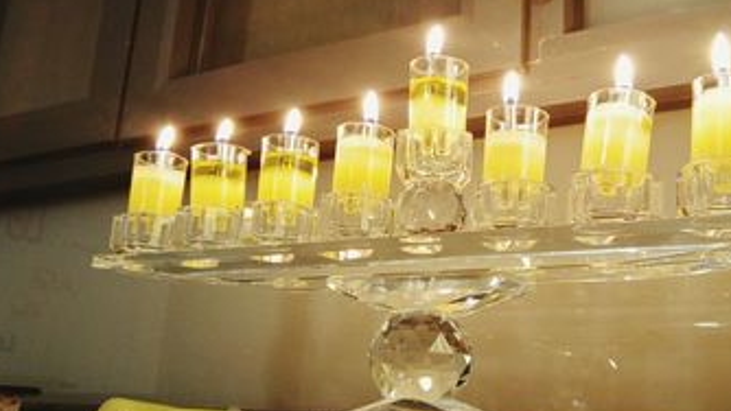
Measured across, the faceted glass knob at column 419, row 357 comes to 4.0 centimeters.
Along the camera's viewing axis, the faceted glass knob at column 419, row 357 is 48.7 centimeters out.
